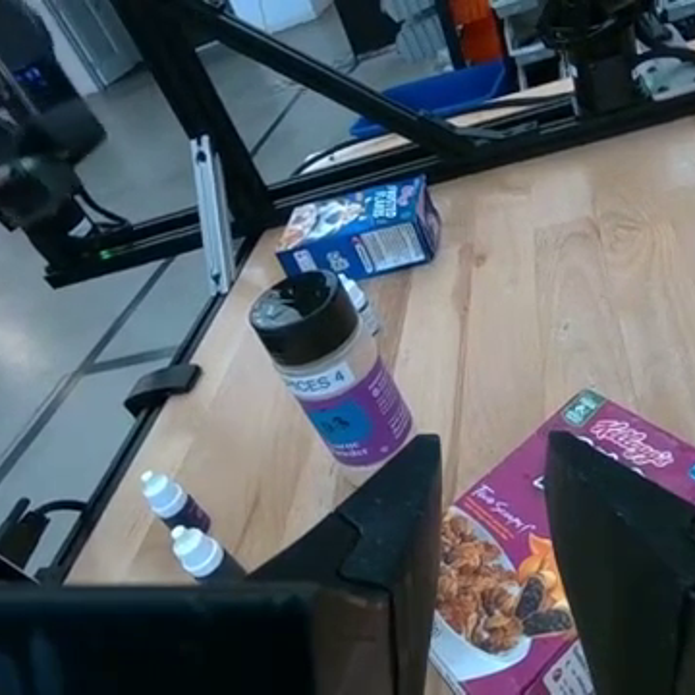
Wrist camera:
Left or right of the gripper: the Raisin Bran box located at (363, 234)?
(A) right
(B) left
(B) left
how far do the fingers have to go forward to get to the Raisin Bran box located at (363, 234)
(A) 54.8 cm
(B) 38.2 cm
(B) 38.2 cm
